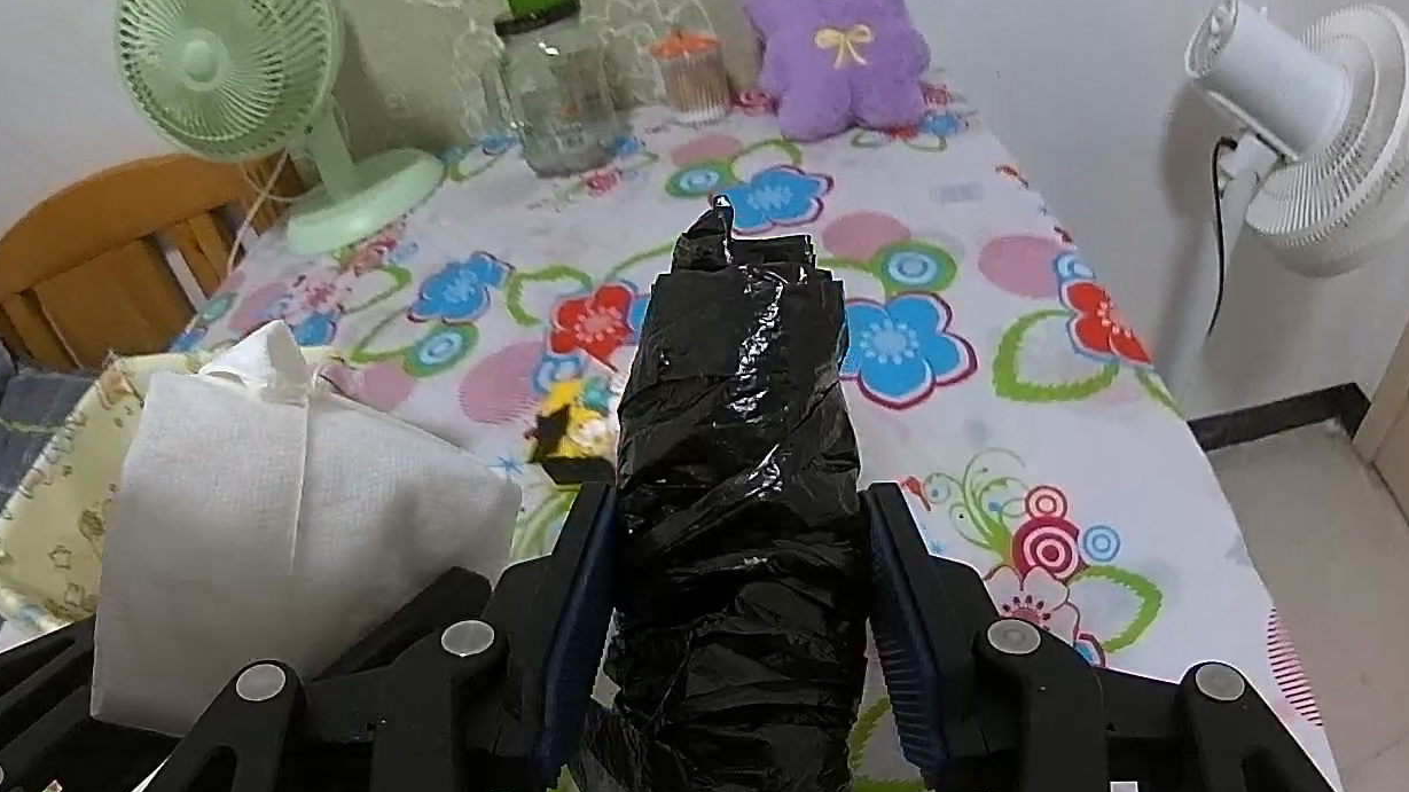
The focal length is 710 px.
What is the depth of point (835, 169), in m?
0.494
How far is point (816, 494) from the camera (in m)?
0.099
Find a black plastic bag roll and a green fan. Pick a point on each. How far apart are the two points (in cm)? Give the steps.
Black plastic bag roll: pixel (715, 773), depth ≈ 7.5 cm
Green fan: pixel (225, 23), depth ≈ 37.8 cm
Gap across the image ≈ 46.1 cm
Depth gap = 37.8 − 7.5 = 30.3 cm
Total distance = √(gap across the image² + depth gap²) = √(46.1² + 30.3²) = 55.2 cm
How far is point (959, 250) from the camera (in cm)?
39.0
